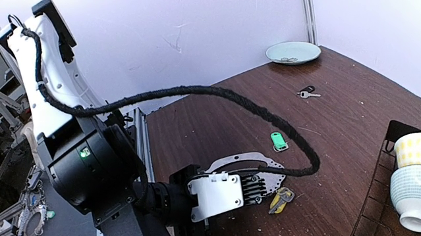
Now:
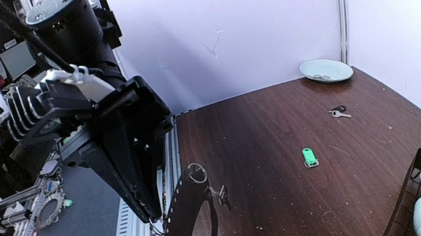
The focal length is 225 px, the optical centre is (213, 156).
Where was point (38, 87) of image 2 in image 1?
moved
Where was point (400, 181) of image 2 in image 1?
[375, 155]
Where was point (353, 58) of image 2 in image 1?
[321, 38]
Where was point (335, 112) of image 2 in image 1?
[303, 93]
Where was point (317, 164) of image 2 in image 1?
[286, 147]
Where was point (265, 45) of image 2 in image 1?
[228, 34]
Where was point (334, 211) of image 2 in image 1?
[307, 193]
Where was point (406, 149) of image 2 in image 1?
[379, 123]
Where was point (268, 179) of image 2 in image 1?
[237, 167]
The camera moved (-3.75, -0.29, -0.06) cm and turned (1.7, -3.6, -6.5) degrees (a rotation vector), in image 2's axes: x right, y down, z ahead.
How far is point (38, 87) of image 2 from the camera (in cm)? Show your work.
Match in image 1: it moved, so can't triangulate
Estimated depth ≈ 8.6 cm
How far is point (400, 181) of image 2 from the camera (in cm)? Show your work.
Match in image 1: (375, 155)
Lens distortion: too large to triangulate
Estimated depth ≈ 33.1 cm
